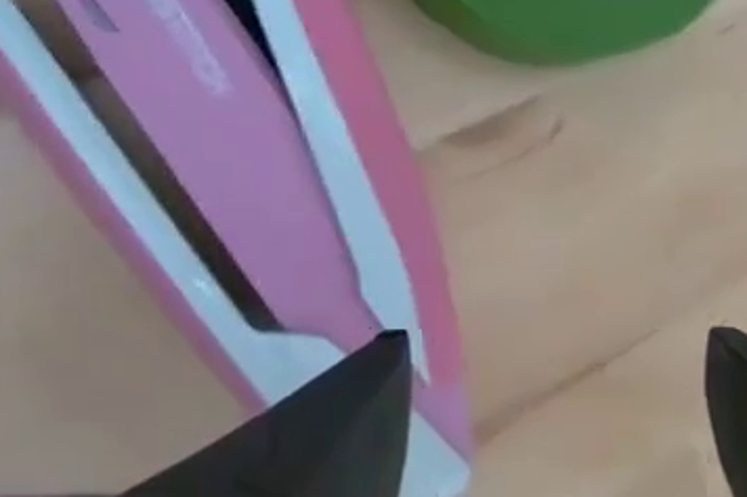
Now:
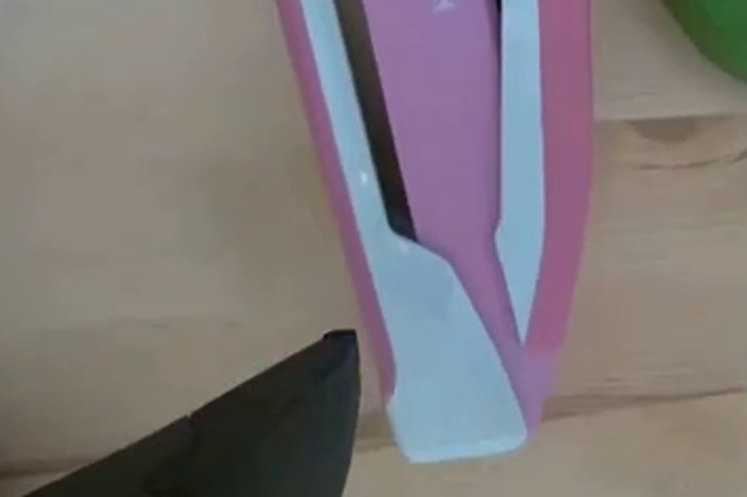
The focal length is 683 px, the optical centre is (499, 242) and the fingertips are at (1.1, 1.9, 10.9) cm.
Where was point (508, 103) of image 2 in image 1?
[324, 162]
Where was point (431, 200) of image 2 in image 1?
[282, 284]
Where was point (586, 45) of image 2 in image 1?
[378, 80]
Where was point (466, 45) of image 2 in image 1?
[258, 119]
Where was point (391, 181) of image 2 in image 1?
[233, 280]
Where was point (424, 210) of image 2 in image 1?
[279, 297]
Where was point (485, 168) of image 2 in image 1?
[325, 232]
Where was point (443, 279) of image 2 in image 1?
[326, 356]
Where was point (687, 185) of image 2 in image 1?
[518, 177]
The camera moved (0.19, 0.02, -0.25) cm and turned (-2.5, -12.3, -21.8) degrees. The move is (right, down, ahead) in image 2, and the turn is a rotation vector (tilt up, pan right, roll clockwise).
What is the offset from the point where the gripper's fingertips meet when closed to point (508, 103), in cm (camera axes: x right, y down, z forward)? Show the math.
Same point in image 1: (324, 162)
Lens distortion: small
With the camera's turn undone = (324, 162) rotated by (2.5, 12.3, 21.8) degrees = (517, 104)
Disparity in x = 517 − 508 = 9 px, too small to triangulate
Depth ≈ 16.1 cm
Right of the camera = (x − centre x) × depth / focal length = (508 − 499) × 16.1 / 683 = 0.2 cm
Down from the camera = (y − centre y) × depth / focal length = (103 − 242) × 16.1 / 683 = -3.3 cm
From the fingertips = (right, down, depth) − fingertips = (0.2, -3.3, 16.1) − (1.1, 1.9, 10.9) = (-0.9, -5.2, 5.2) cm
Would closing now pinch that exact spot? no
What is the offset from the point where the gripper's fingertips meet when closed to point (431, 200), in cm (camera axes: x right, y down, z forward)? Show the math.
Same point in image 1: (282, 284)
Lens distortion: small
With the camera's turn undone = (282, 284) rotated by (2.5, 12.3, 21.8) degrees = (437, 200)
Disparity in x = 437 − 431 = 6 px, too small to triangulate
Depth ≈ 16.7 cm
Right of the camera = (x − centre x) × depth / focal length = (431 − 499) × 16.7 / 683 = -1.7 cm
Down from the camera = (y − centre y) × depth / focal length = (200 − 242) × 16.7 / 683 = -1.0 cm
From the fingertips = (right, down, depth) − fingertips = (-1.7, -1.0, 16.7) − (1.1, 1.9, 10.9) = (-2.8, -2.9, 5.8) cm
Would closing now pinch that exact spot? no
